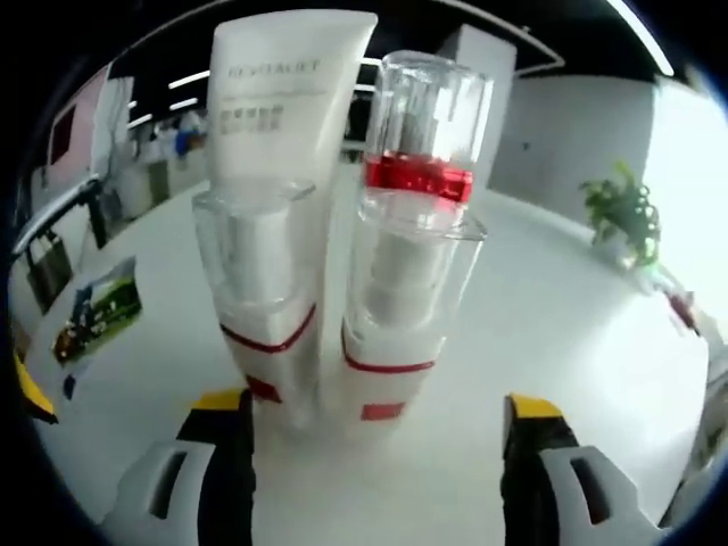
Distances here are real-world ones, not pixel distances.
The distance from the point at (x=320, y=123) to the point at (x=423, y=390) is 15.3 centimetres.
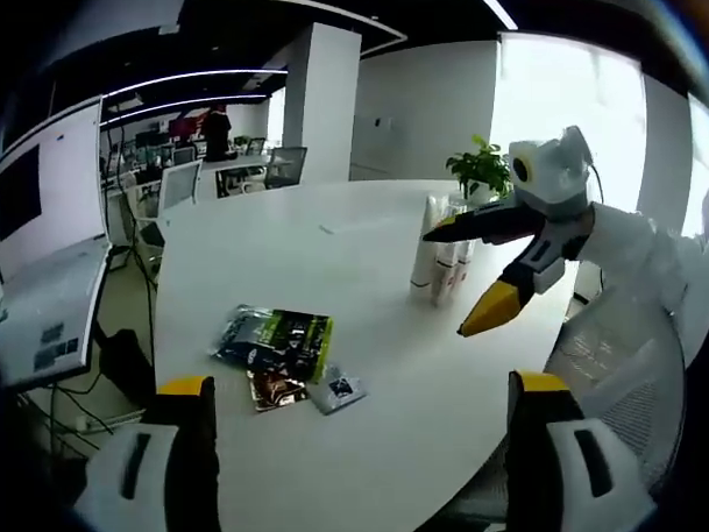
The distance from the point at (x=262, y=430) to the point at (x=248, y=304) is 21.9 centimetres.
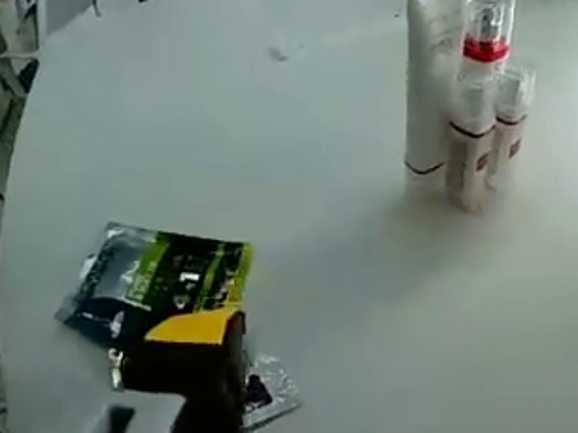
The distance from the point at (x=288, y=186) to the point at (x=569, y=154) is 28.7 centimetres.
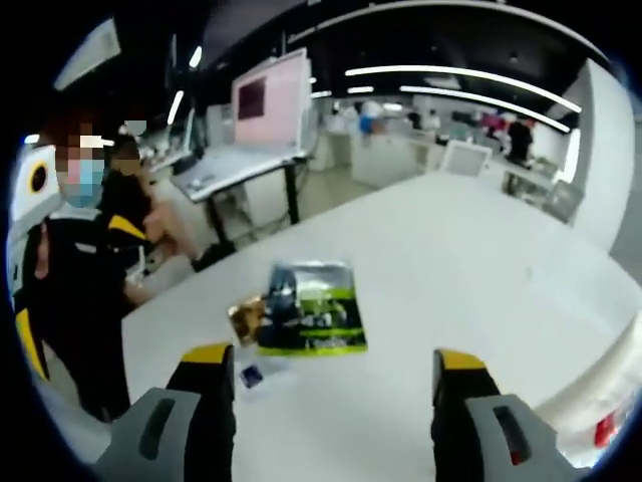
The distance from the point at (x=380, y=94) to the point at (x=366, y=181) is 232.7 centimetres.
